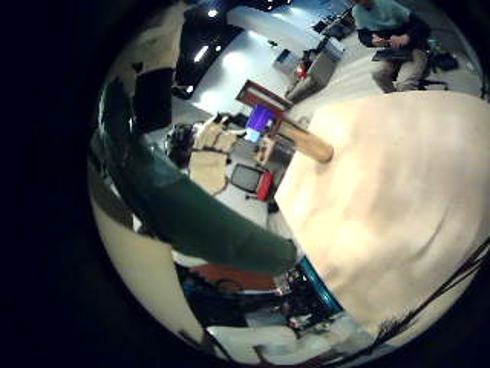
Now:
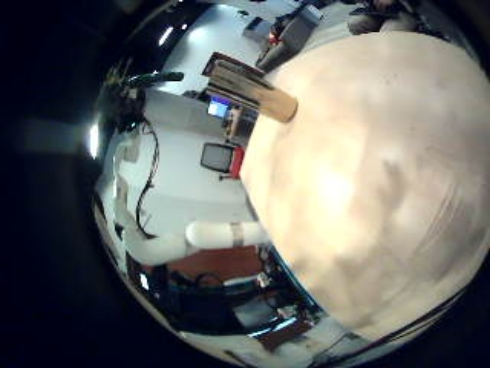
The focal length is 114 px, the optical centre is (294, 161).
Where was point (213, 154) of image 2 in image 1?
[243, 175]
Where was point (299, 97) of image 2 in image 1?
[334, 142]
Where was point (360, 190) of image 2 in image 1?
[374, 215]
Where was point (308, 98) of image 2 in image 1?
[342, 144]
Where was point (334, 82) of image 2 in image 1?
[361, 138]
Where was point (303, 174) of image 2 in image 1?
[337, 203]
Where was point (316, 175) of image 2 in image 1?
[346, 205]
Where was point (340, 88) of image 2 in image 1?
[365, 144]
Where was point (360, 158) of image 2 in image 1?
[375, 195]
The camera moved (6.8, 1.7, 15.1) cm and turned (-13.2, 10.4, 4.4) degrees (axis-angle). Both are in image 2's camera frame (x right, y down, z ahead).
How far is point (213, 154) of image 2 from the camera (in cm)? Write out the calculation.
Same point in image 1: (243, 175)
Lens distortion: too large to triangulate
Depth by eye ≈ 163.7 cm
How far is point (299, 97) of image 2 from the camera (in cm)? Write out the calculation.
Same point in image 1: (334, 142)
Lens distortion: too large to triangulate
Depth by eye ≈ 37.6 cm
